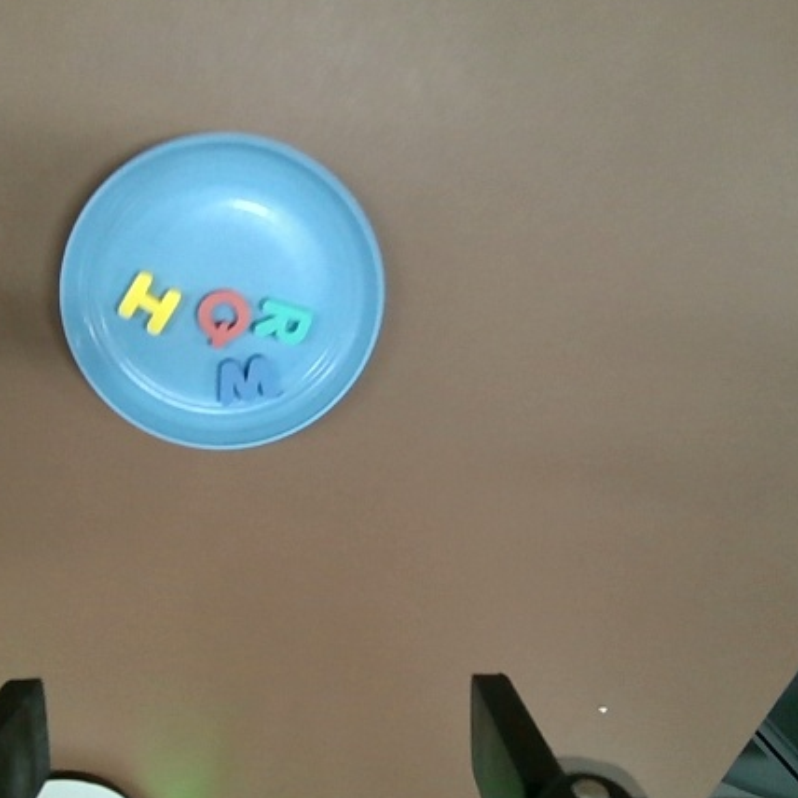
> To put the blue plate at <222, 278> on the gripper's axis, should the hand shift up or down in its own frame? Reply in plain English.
For pointing at the blue plate at <222, 278>, the required vertical shift in the gripper's own frame is up.
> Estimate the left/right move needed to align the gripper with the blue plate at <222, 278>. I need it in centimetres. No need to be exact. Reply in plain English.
The lateral offset of the blue plate at <222, 278> from the gripper fingertips is 4 centimetres to the left.
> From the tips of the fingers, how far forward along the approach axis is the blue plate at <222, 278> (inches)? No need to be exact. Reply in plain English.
The fingertips would come level with the blue plate at <222, 278> after a forward move of 12 inches.
